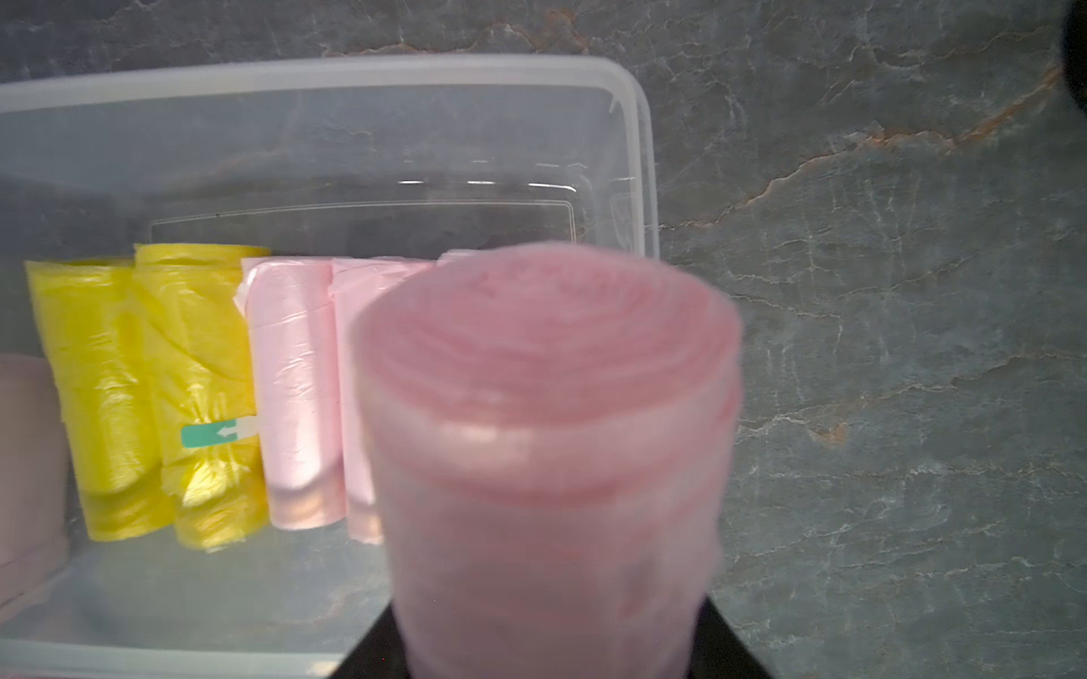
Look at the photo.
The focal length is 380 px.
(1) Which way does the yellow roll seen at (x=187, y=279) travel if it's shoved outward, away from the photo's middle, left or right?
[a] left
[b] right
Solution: [a] left
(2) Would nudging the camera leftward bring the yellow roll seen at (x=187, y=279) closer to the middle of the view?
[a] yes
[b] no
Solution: [a] yes
